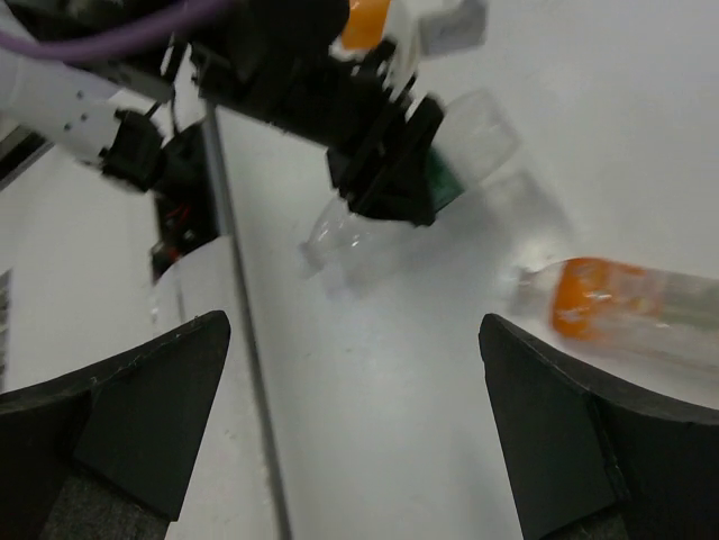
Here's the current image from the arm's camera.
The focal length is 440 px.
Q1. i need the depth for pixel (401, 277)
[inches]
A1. The camera is 17.3 inches from pixel (401, 277).

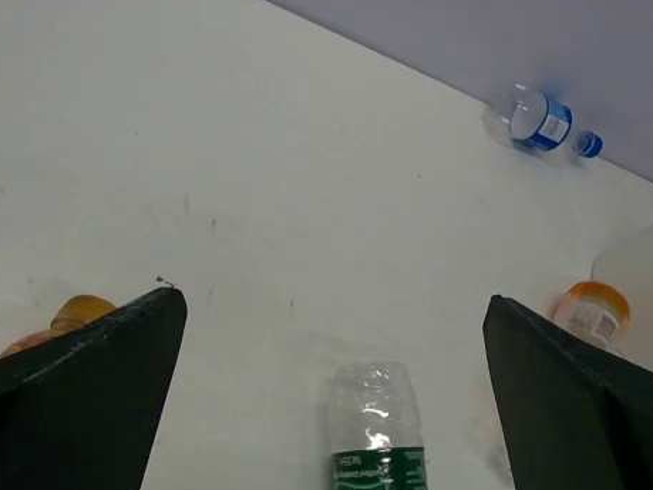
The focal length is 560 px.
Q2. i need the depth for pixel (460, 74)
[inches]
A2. The camera is 24.9 inches from pixel (460, 74).

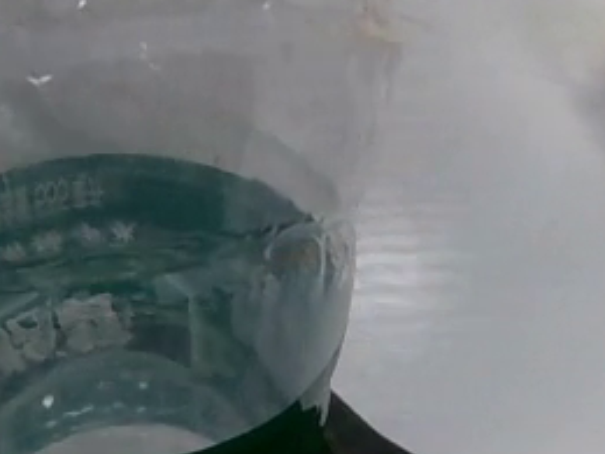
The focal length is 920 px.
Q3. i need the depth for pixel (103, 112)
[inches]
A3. The camera is 6.1 inches from pixel (103, 112).

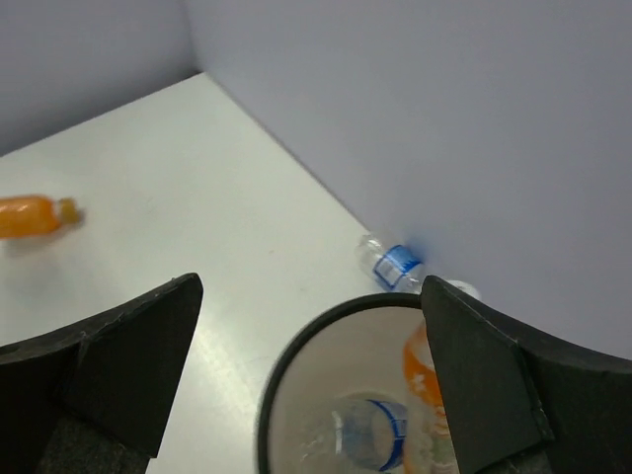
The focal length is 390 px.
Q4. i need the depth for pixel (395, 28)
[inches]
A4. The camera is 14.9 inches from pixel (395, 28).

